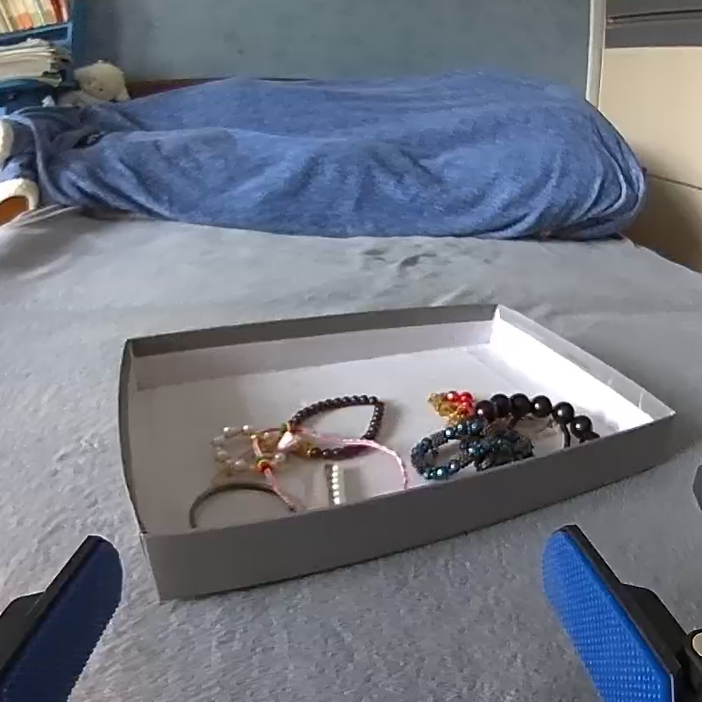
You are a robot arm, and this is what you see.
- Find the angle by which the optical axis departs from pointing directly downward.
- roughly 67 degrees
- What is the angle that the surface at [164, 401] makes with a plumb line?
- roughly 88 degrees
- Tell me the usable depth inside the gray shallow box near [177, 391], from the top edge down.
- roughly 3.3 cm
